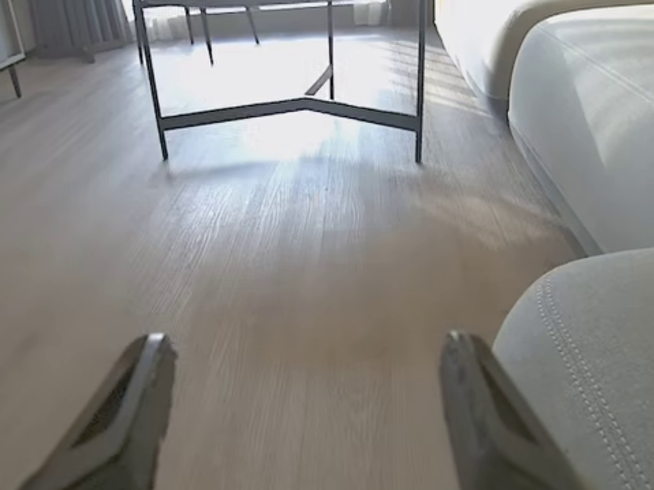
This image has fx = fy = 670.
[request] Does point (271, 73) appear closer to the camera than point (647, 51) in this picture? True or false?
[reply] false
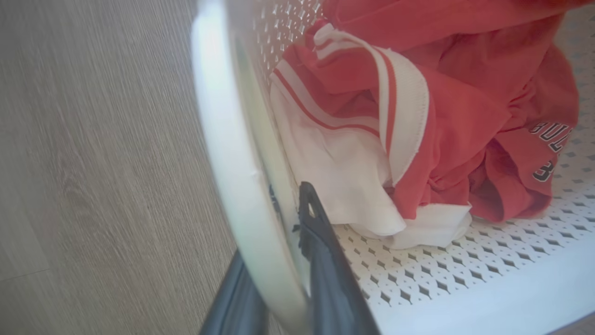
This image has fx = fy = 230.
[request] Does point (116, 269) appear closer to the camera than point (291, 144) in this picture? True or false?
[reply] false
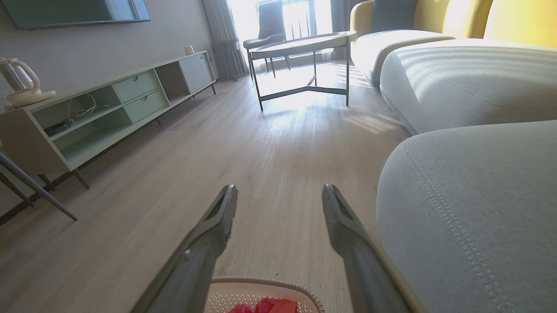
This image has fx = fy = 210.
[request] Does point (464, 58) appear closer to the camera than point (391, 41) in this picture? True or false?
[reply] true
